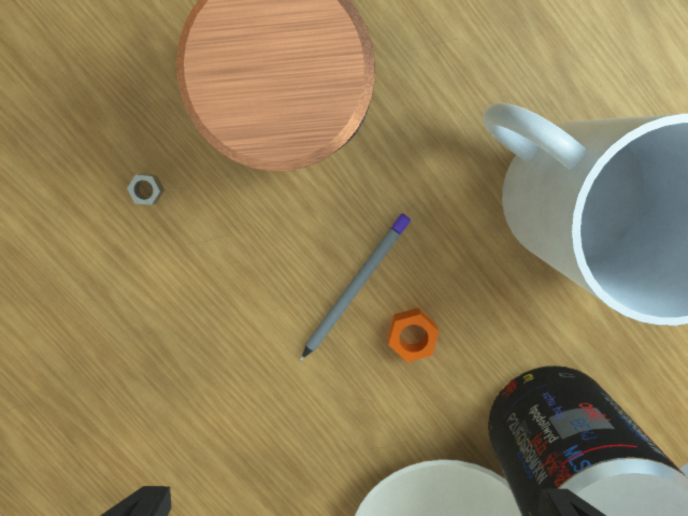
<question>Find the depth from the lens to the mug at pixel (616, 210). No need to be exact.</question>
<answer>33 centimetres</answer>
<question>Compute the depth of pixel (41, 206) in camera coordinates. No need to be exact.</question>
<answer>34 centimetres</answer>
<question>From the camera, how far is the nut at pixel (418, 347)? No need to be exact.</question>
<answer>34 centimetres</answer>
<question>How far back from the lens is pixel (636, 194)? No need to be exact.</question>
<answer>32 centimetres</answer>
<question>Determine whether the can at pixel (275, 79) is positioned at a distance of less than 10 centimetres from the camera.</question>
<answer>No</answer>
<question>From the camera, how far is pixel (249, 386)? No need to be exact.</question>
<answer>36 centimetres</answer>
